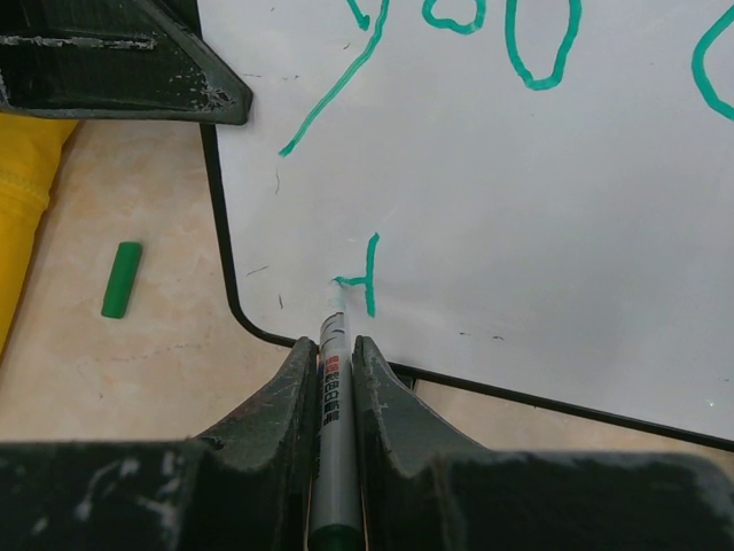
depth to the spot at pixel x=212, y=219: 278 millimetres
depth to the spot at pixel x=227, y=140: 184 millimetres
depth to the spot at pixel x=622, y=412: 205 millimetres
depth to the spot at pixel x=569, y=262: 175 millimetres
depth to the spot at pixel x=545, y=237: 172 millimetres
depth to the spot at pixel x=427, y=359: 219 millimetres
